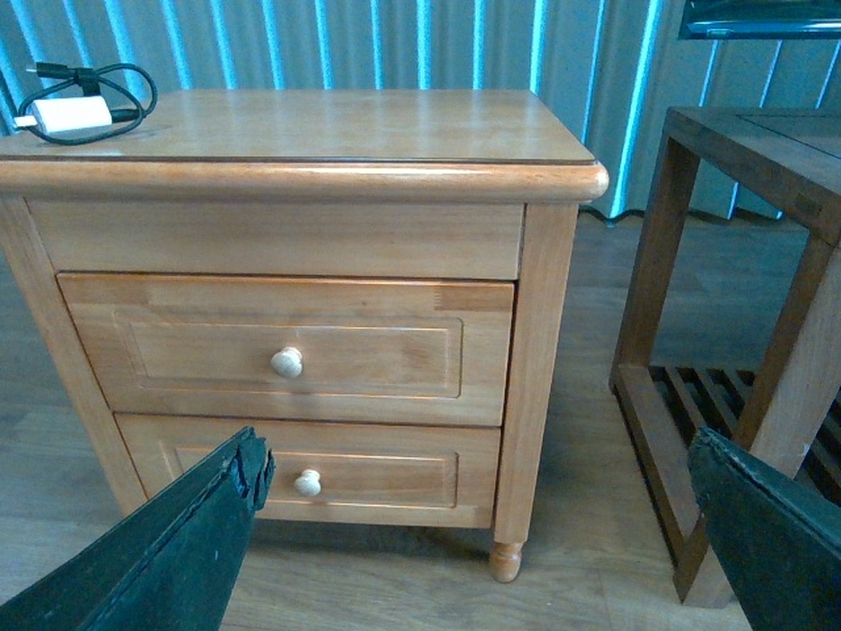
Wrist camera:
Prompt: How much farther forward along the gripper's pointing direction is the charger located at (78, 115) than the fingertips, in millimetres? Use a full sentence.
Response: The axial distance from the jaws to the charger located at (78, 115) is 338 millimetres.

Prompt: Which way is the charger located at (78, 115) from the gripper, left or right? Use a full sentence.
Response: To bring the tool in line with the charger located at (78, 115), nudge it left.

